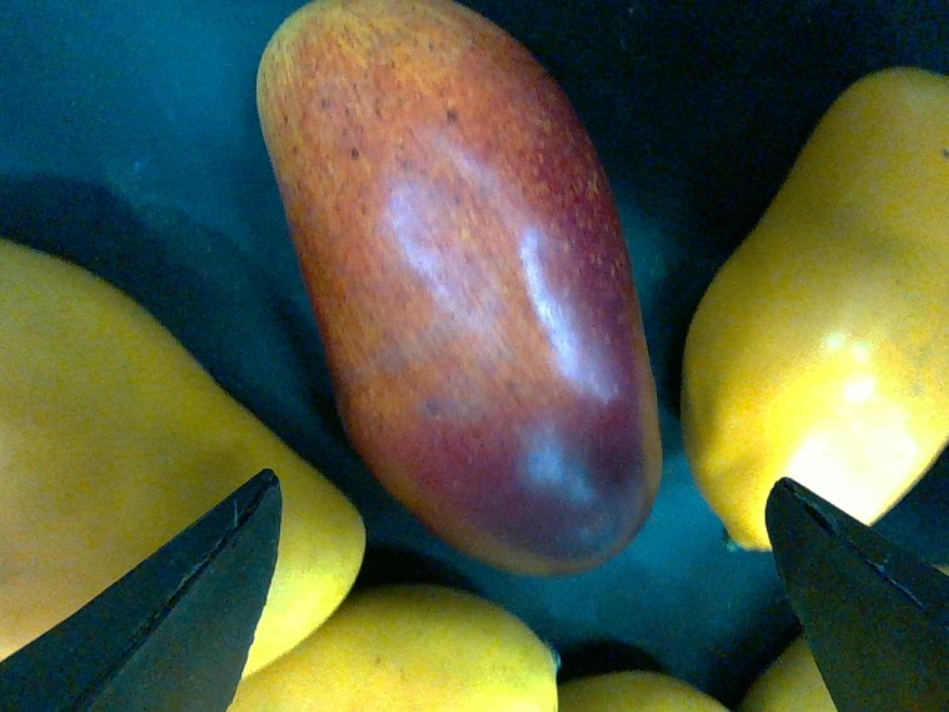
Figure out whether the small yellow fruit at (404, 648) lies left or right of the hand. left
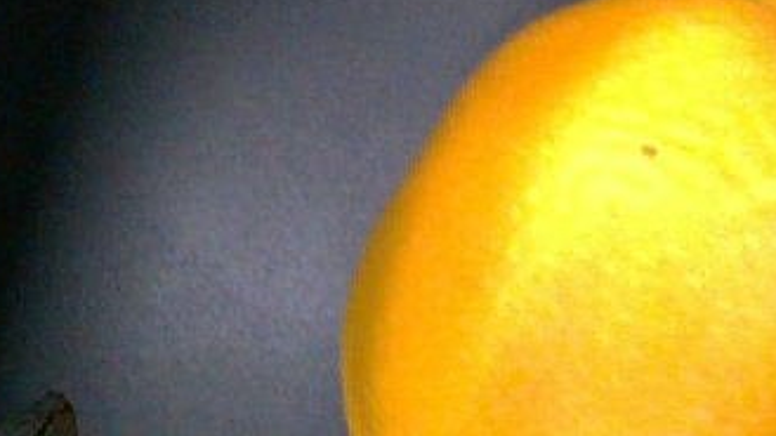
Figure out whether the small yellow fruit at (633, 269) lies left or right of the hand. right
